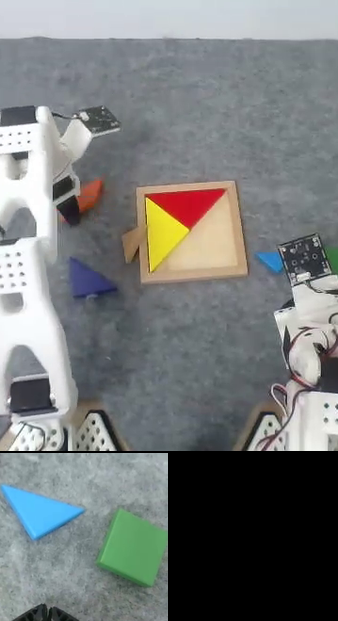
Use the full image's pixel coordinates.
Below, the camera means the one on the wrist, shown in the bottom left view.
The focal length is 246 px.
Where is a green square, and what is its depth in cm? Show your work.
Location: (133, 546)
Edges: (123, 576), (144, 520)
Size in pixels = √((144 − 123)² + (576 − 520)²) = 60 px
Actual size ≈ 3.6 cm
Distance from the camera = focal length × actual size / size in pixels = 246 × 3.6 / 60 = 14.8 cm
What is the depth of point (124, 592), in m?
0.151
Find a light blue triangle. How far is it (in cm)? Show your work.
Location: (40, 514)
Edges: (30, 538), (43, 496)
Size in pixels = √((43 − 30)² + (538 − 496)²) = 44 px
Actual size ≈ 2.5 cm
Distance from the camera = focal length × actual size / size in pixels = 246 × 2.5 / 44 = 14.0 cm
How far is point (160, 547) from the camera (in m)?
0.148
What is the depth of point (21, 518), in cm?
13.5
